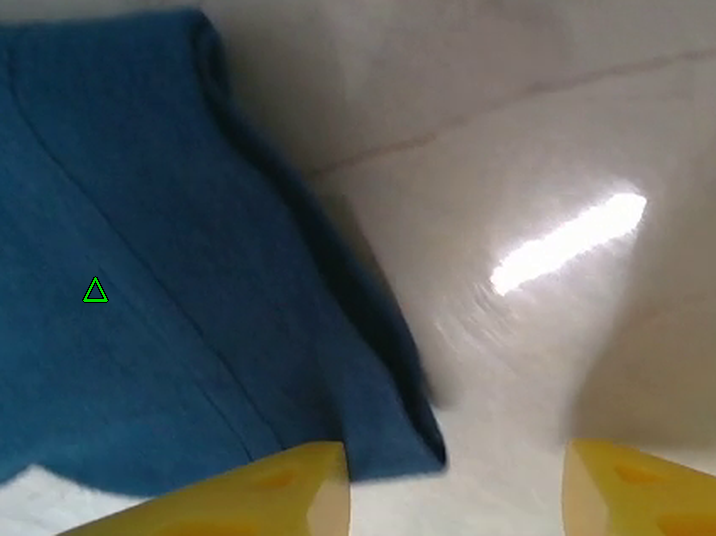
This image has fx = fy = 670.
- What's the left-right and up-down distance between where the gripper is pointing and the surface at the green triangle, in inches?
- 1.8 in left / 1.0 in up
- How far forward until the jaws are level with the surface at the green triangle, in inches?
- 0.2 in
